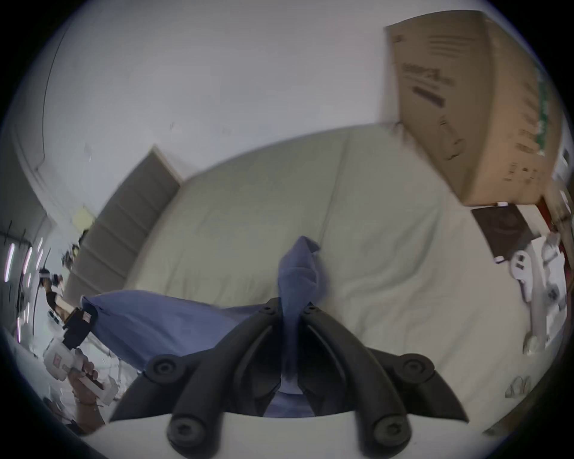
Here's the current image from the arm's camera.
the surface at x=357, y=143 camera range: 60 cm
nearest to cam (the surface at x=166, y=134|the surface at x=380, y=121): the surface at x=380, y=121
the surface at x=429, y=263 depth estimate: 26 cm
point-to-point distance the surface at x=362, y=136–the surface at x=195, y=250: 82 cm
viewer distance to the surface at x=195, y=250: 57 cm
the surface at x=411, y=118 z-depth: 47 cm
